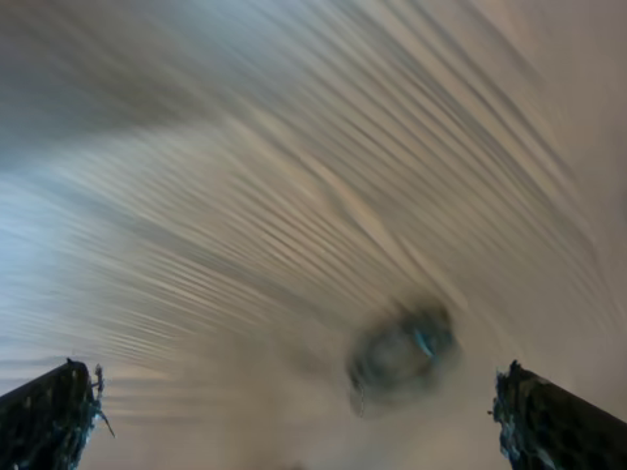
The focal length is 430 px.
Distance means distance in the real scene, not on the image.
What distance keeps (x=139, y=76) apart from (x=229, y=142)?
46 mm

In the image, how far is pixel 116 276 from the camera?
207mm

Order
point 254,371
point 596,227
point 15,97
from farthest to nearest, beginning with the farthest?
point 596,227 → point 254,371 → point 15,97

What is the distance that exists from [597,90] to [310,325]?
24.5cm

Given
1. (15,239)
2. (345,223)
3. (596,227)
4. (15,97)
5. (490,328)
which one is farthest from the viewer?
(490,328)

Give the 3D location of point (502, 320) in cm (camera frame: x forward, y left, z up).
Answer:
(43.9, -19.3, -8.8)

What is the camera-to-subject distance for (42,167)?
0.529ft

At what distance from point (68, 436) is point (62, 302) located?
0.14 m

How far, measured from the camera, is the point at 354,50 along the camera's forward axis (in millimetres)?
187

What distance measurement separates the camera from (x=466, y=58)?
0.21 m

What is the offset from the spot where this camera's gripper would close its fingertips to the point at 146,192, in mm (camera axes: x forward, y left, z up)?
(91, 70, 53)

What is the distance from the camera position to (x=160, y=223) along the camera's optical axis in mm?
199

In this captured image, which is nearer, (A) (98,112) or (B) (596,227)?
(A) (98,112)

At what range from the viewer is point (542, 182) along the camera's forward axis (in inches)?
12.37

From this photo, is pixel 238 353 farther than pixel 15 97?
Yes

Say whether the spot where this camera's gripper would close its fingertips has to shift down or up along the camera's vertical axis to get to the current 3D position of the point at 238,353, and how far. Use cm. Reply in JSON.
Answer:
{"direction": "down", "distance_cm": 4.6}

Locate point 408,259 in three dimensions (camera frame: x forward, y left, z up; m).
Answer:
(0.302, -0.067, -0.017)

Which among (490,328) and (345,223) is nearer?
(345,223)

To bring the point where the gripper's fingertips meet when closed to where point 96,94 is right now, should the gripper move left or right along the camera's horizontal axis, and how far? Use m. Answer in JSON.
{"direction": "left", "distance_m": 0.077}

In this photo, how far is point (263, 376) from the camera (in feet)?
1.04

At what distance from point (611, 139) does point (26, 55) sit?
0.36m

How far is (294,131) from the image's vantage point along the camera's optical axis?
199 millimetres

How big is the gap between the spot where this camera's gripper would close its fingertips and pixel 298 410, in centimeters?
30.4

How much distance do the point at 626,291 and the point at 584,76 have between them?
1.341ft

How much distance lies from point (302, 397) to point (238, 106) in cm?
26.7

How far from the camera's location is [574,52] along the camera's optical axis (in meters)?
0.25

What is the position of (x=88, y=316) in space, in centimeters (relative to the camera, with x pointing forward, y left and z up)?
(21.4, 11.6, -4.2)
